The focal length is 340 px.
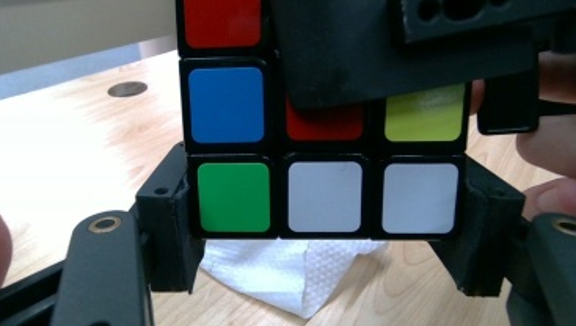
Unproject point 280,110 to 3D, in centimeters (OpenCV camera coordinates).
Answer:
(-0.2, -1.1, 6.9)

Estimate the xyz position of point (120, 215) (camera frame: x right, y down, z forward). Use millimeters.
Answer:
(-36, 11, 71)

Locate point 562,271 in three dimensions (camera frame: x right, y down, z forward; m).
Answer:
(0.043, 0.017, 0.055)

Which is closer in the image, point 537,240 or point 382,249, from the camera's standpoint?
point 537,240

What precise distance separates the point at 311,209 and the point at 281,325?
0.463 ft

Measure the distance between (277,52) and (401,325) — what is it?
0.598ft

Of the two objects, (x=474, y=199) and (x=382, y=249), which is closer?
(x=474, y=199)

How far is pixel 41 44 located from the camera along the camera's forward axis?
1.324 m

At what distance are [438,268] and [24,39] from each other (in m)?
1.634

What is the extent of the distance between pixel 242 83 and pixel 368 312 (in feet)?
0.574

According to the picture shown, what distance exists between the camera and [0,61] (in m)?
1.244

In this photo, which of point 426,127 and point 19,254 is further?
point 19,254

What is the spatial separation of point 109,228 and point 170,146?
10.80 inches

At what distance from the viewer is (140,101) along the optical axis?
406mm

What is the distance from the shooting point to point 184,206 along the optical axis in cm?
7.4

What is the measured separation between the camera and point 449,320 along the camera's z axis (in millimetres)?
197

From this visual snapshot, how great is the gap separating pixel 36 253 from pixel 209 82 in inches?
9.04

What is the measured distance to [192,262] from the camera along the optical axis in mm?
78

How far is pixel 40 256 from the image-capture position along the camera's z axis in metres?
0.219

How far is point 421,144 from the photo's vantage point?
0.070 m

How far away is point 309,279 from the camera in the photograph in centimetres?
21.0
